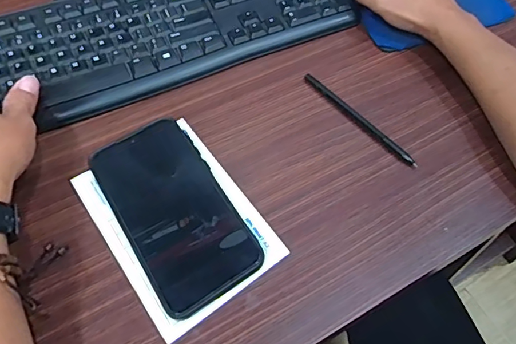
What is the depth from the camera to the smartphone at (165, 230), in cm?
36.3
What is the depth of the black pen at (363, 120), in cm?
42.4
